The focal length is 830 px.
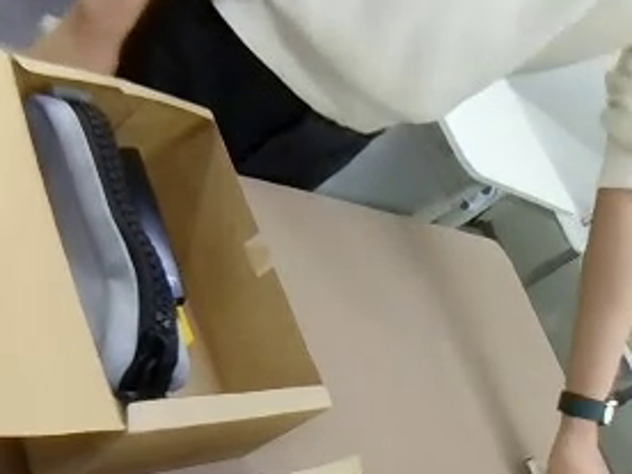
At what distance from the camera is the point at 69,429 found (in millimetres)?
355

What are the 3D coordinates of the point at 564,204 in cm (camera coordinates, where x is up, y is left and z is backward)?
(7.7, -53.1, -173.7)

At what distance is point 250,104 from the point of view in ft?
2.901

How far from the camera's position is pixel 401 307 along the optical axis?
34.52 inches

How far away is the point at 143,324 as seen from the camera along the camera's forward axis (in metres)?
0.431

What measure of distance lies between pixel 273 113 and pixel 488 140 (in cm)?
75.9

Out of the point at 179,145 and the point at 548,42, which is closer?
the point at 179,145

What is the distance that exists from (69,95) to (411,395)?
46.2 centimetres

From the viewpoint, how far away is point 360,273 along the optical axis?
0.854 metres

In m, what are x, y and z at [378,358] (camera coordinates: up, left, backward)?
(-0.116, -0.060, -0.789)

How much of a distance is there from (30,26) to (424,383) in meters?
1.602

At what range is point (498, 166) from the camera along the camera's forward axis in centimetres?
150.6

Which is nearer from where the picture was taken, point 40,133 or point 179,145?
point 40,133

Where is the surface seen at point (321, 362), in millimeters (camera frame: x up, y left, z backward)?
(-108, -4, -712)

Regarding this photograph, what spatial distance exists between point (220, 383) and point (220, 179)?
148 mm

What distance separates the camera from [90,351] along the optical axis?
400 mm

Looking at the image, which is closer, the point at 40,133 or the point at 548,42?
the point at 40,133

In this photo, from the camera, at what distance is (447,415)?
0.828 meters

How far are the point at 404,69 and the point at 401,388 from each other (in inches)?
12.33

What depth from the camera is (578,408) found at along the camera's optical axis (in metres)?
0.845

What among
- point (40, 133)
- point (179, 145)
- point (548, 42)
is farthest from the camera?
point (548, 42)

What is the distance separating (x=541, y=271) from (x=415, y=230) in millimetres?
2014

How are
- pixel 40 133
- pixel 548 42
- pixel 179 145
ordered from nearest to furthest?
pixel 40 133
pixel 179 145
pixel 548 42
